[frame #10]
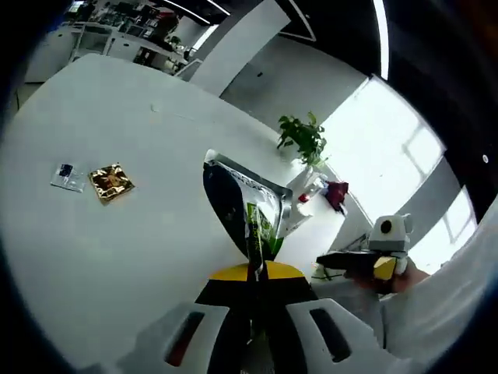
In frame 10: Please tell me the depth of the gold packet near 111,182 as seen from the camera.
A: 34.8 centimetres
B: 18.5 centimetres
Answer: B
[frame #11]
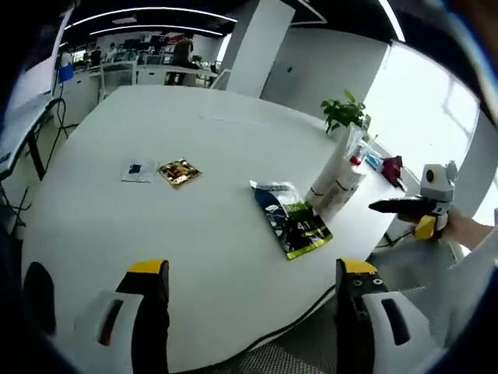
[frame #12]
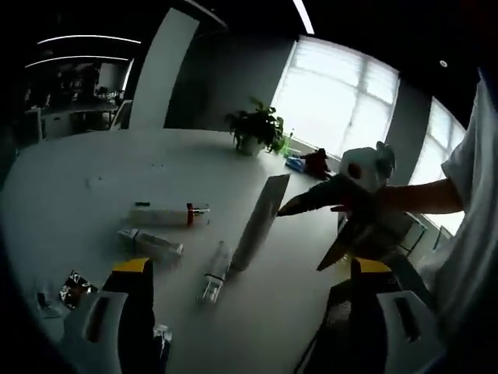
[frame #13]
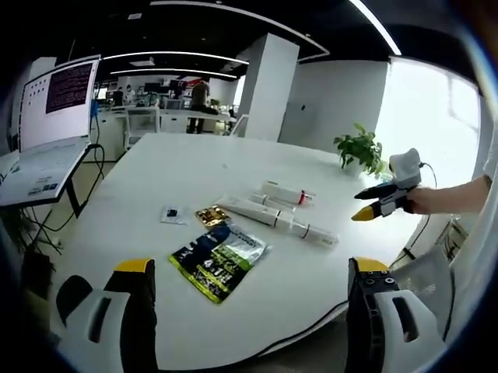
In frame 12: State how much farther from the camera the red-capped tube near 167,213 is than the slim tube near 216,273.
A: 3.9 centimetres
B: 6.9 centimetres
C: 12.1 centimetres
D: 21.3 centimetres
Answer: B
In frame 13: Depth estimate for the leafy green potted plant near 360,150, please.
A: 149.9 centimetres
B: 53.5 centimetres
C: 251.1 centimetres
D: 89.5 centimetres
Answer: D
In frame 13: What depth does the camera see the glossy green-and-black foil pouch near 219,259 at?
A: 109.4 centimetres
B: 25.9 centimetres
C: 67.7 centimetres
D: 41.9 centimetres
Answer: B
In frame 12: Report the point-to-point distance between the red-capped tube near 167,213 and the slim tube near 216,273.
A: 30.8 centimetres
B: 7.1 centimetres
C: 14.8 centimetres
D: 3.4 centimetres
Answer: C
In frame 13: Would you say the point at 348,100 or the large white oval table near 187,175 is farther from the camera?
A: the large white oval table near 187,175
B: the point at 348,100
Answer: B
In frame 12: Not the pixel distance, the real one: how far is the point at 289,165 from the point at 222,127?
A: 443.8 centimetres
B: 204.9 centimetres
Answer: B
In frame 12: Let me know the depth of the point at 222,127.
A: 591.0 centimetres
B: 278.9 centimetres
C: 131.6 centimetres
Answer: B
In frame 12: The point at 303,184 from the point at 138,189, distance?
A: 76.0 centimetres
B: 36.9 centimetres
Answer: A
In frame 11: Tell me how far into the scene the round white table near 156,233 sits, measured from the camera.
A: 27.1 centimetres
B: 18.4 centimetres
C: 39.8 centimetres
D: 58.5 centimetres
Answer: B
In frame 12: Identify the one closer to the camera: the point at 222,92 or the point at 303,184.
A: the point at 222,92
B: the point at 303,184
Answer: B
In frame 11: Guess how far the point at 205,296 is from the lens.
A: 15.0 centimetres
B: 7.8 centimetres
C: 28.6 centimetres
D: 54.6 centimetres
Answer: A
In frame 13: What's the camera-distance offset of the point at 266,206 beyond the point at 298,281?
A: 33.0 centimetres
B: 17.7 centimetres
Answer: B
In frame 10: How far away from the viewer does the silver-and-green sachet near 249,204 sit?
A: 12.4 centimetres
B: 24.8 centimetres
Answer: A
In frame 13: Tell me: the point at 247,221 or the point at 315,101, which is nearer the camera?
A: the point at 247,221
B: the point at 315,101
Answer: A
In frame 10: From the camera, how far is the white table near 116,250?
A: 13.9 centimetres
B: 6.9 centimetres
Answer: A
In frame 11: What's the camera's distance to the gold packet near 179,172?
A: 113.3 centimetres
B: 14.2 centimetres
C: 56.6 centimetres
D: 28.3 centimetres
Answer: D
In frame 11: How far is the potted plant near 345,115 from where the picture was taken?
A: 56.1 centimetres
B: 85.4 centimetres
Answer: B
